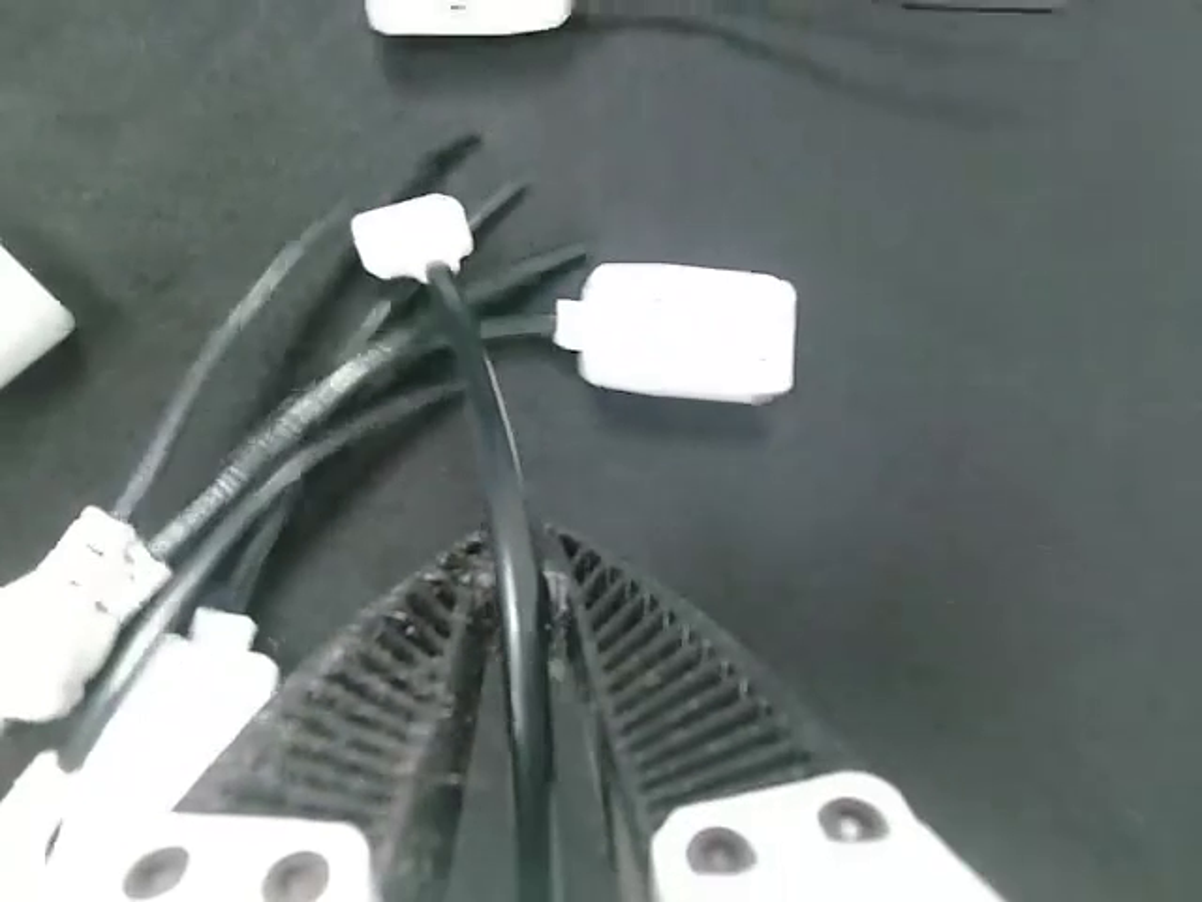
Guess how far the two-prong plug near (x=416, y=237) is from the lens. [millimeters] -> 189 mm.
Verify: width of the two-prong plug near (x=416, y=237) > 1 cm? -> yes
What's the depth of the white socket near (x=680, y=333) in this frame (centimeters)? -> Somewhere near 20.5 cm.
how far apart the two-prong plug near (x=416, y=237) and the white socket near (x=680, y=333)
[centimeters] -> Around 6.5 cm, point to point.
